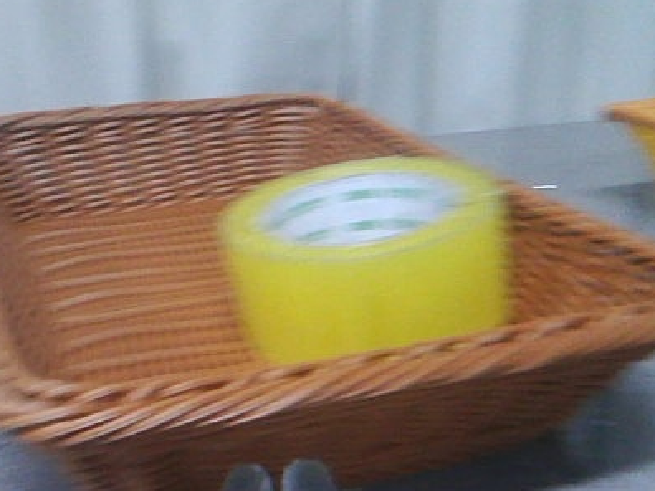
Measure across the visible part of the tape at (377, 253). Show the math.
Physical size ≈ 10.4 cm
Edge pixels: (231, 277), (504, 232)
Size in the image = √((504 − 231)² + (277 − 232)²) = 277 px
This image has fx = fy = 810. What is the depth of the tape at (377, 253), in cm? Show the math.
Distance from the camera = focal length × physical size ÷ size in the image = 810 × 10.4 ÷ 277 = 30.4 cm
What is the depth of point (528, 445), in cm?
30.0
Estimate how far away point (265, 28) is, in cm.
61.8
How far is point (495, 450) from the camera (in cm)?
28.5
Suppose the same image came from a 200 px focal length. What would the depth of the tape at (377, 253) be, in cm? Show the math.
Distance from the camera = focal length × physical size ÷ size in the image = 200 × 10.4 ÷ 277 = 7.5 cm
